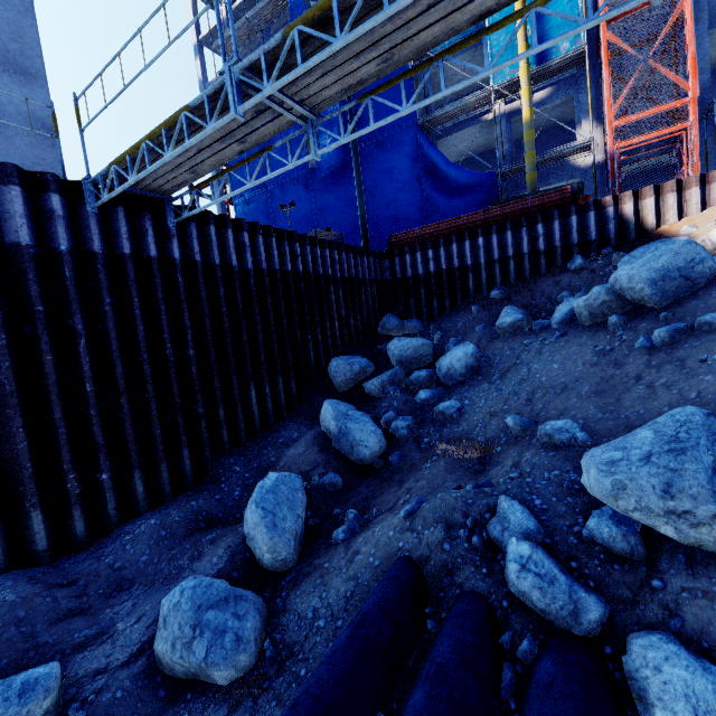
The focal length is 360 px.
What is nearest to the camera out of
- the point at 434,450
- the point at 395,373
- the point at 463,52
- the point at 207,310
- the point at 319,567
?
the point at 319,567

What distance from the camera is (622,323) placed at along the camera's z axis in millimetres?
7223

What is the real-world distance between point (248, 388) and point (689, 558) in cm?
837

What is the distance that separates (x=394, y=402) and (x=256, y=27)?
32.2m

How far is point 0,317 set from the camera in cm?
536

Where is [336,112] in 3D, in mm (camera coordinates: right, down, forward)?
(-313, -3518, 5129)

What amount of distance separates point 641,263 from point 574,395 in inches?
138

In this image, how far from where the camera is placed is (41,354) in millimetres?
5750

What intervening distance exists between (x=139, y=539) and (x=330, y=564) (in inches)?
138

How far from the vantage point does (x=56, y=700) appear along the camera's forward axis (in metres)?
3.77

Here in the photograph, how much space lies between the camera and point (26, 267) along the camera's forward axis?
5.64m

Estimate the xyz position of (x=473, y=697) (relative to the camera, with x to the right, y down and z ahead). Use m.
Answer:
(0.88, 2.58, 2.72)

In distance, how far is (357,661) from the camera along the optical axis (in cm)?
308

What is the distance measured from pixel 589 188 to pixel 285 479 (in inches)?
793

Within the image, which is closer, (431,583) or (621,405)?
(431,583)

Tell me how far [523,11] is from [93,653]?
9006 mm

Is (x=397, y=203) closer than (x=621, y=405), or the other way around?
(x=621, y=405)

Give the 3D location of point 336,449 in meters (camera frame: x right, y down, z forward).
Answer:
(-0.49, 2.05, 8.05)

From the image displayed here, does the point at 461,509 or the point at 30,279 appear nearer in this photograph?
the point at 461,509

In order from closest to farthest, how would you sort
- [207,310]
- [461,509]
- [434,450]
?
1. [461,509]
2. [434,450]
3. [207,310]

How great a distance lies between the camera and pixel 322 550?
5820 millimetres

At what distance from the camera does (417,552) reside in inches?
171

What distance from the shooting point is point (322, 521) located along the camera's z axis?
21.2 feet
